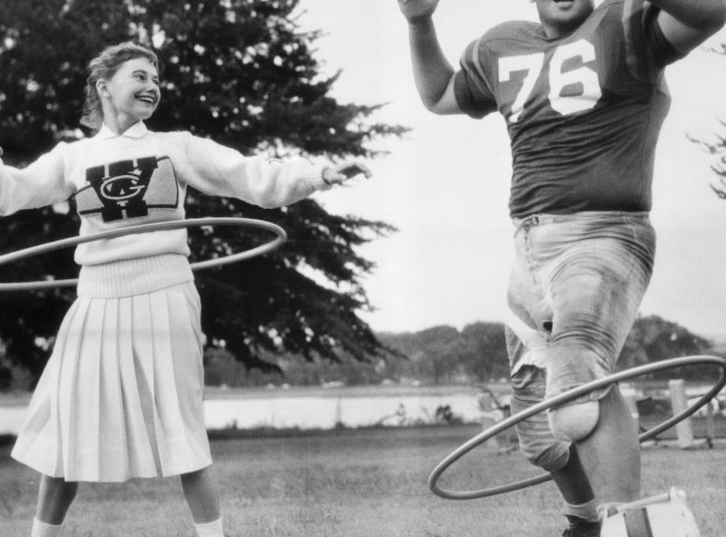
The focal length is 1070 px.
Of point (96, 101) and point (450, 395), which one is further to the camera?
point (450, 395)

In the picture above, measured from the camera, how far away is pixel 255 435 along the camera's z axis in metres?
9.91

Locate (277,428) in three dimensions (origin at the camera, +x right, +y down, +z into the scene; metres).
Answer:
(-0.81, 1.53, 10.22)

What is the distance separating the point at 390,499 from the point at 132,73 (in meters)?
2.25

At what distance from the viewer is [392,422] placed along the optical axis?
9.15 m

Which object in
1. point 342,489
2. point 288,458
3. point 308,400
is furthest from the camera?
point 308,400

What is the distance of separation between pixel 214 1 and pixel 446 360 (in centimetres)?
407

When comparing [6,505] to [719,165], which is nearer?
[719,165]

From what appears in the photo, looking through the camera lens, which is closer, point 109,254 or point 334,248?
point 109,254

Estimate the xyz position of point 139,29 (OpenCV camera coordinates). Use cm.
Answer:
(-194, -207, 930)

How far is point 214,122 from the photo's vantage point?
862 centimetres

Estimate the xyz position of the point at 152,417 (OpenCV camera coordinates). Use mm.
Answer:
(-598, 426, 3058)

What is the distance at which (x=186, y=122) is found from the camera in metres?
8.42

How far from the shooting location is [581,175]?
2632 millimetres

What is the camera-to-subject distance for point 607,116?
265 centimetres

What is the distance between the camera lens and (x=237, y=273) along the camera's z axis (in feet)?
30.3

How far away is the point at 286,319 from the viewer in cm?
940

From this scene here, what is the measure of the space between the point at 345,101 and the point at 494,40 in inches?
230

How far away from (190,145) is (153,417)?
813 mm

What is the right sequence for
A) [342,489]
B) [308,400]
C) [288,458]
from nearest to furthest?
[342,489], [288,458], [308,400]

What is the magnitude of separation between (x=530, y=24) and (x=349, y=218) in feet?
14.8

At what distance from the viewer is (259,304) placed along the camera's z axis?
9.30 m

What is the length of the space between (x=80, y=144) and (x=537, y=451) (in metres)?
1.65
